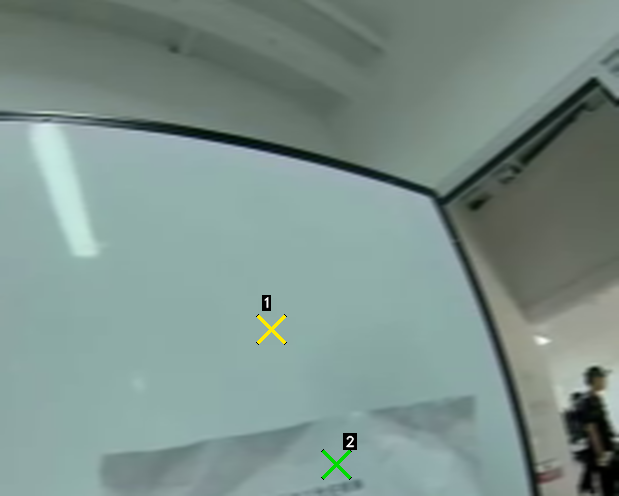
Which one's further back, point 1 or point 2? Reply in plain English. Of the pair point 1 and point 2, the one farther out is point 1.
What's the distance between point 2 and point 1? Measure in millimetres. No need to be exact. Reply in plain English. The estimated distance from point 1 to point 2 is 144 millimetres.
